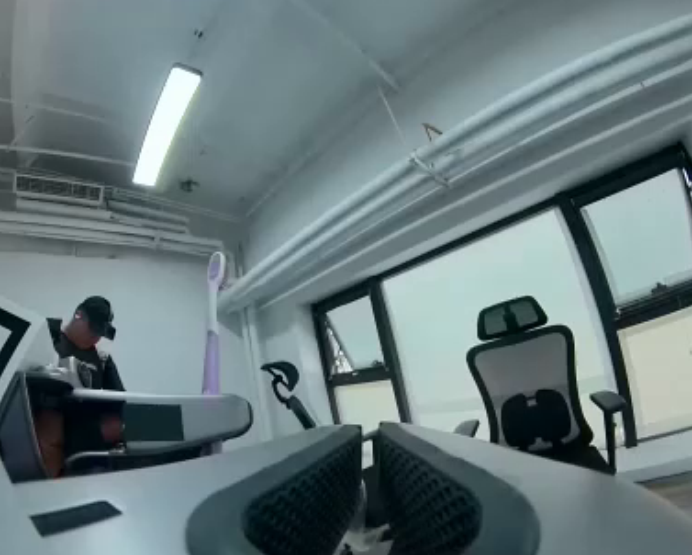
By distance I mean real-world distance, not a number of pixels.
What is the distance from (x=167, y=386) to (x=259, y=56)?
3.08 meters

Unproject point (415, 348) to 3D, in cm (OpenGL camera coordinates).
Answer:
(59.2, -60.7, -226.9)

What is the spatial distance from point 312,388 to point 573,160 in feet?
9.56

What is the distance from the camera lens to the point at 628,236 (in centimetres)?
125.2

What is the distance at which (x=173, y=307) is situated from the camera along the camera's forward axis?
9.208 feet

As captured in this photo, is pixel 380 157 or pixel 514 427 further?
pixel 380 157

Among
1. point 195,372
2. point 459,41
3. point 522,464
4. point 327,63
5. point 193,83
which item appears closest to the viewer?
point 522,464

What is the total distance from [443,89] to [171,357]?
345.1cm

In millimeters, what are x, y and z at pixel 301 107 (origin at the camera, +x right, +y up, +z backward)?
(-426, 1560, -2338)

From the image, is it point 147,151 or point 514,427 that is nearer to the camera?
point 514,427

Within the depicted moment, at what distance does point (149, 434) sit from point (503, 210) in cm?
198.0

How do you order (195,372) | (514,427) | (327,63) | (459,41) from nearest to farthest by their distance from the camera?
(514,427) → (459,41) → (327,63) → (195,372)

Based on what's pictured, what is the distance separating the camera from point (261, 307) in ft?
10.95

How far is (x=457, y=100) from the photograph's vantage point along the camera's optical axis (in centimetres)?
165.6

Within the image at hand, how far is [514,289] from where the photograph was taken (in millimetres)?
1761

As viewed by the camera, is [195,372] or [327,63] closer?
[327,63]

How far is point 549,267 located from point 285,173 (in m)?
2.69

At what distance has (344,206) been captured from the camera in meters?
1.75

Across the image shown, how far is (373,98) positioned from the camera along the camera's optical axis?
7.280 ft

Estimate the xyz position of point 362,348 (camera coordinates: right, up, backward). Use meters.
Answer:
(0.159, -0.704, -2.692)

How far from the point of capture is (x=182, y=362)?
2664mm

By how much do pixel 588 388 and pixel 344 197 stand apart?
2336mm

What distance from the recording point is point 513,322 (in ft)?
4.10
